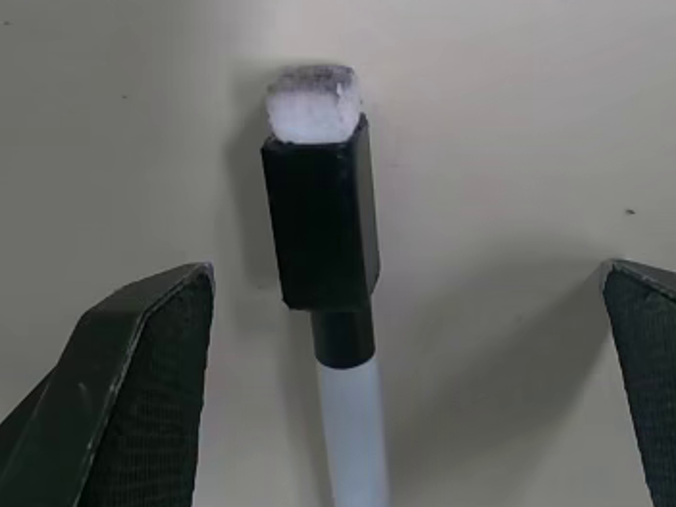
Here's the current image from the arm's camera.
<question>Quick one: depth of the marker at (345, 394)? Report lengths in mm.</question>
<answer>approx. 103 mm</answer>
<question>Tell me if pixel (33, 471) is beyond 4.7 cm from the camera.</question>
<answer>yes</answer>
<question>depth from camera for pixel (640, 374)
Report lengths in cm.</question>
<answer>approx. 9.7 cm</answer>
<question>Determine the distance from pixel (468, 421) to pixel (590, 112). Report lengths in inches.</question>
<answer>approx. 1.9 in</answer>
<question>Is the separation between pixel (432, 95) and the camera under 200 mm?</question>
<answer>yes</answer>
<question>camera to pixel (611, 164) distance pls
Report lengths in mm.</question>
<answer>approx. 91 mm</answer>
